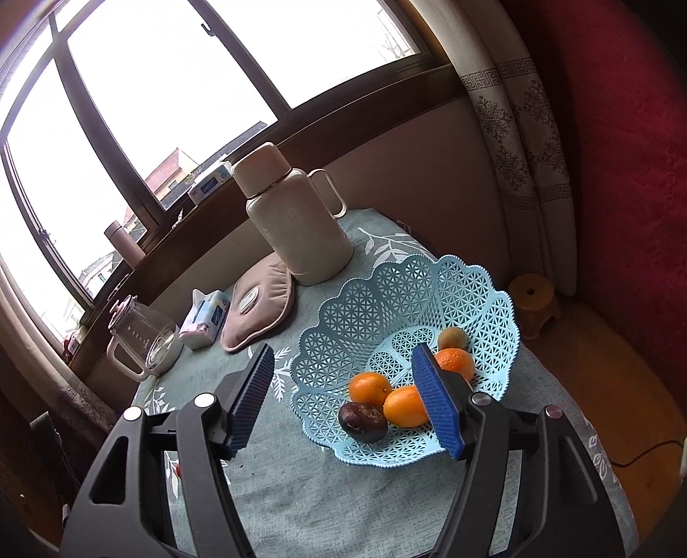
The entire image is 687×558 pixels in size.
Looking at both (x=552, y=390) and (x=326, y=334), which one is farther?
(x=326, y=334)

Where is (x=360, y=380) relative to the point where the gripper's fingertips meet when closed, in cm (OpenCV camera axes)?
(1.7, 5.3, 9.9)

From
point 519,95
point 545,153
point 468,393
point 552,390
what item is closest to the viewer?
point 468,393

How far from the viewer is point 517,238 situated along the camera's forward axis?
796 millimetres

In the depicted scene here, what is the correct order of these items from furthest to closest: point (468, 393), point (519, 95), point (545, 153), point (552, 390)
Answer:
point (545, 153)
point (519, 95)
point (552, 390)
point (468, 393)

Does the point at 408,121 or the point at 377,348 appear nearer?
the point at 377,348

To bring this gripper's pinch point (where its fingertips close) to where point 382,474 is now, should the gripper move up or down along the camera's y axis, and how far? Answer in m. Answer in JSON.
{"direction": "down", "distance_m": 0.128}

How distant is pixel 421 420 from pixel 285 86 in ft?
2.726

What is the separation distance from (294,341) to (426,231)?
583mm

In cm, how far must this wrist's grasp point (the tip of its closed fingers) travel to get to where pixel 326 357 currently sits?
16.2

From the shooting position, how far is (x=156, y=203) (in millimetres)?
680

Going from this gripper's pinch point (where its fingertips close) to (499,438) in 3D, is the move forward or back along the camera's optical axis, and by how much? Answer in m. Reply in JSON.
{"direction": "back", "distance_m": 0.075}

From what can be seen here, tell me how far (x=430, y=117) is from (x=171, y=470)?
3.268ft

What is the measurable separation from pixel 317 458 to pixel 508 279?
42.60 inches

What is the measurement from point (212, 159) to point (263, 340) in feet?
2.000

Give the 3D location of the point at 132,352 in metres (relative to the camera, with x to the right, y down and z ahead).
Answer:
(-0.513, 0.175, 0.484)

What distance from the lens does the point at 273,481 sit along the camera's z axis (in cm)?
21.7

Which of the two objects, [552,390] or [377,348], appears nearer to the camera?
[552,390]

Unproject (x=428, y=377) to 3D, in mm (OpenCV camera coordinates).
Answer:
(35, 38, 96)

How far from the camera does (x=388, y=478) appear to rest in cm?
17.4

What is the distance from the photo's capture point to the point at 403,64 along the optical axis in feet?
2.000

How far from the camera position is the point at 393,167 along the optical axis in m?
0.668

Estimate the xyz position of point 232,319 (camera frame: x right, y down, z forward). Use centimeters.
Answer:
(-20.4, 7.2, 46.5)

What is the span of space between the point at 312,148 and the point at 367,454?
0.642m

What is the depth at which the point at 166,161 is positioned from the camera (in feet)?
2.098

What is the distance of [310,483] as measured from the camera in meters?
0.202

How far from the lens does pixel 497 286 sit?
3.203 feet
